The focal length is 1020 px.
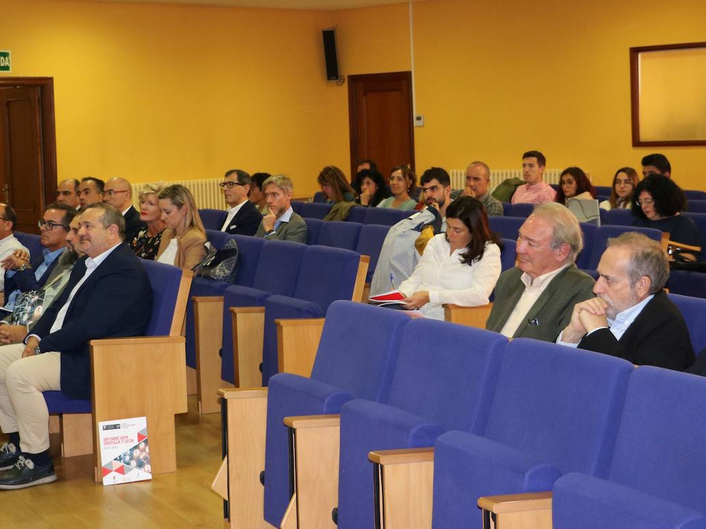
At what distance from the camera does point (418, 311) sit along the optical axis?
5.18 metres

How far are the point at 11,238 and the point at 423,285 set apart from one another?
2825mm

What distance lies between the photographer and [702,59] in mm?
11300

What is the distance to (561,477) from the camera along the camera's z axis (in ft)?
7.62

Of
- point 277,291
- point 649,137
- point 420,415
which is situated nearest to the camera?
point 420,415

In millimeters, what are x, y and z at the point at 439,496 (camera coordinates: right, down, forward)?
(227, 606, 2661)

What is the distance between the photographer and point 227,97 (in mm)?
13937

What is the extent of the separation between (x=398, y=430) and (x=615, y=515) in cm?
81

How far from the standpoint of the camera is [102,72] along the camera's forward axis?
41.8ft

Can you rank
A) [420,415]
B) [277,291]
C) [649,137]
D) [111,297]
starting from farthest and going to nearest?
[649,137] → [277,291] → [111,297] → [420,415]

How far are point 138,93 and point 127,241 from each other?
6.25 m

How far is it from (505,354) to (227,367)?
3.19 meters

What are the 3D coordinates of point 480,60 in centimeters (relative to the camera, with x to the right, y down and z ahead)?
(167, -267, 1332)

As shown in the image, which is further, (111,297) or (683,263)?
(683,263)

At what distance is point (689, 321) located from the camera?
3356 mm

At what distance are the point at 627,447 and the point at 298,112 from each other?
41.6 ft

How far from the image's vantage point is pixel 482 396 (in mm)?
2876

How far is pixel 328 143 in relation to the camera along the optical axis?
15.1 m

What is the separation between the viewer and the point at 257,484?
11.8 feet

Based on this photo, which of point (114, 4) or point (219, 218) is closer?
point (219, 218)

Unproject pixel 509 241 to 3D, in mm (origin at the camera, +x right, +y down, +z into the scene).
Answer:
(857, -127, 5560)

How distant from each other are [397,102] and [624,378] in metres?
12.2
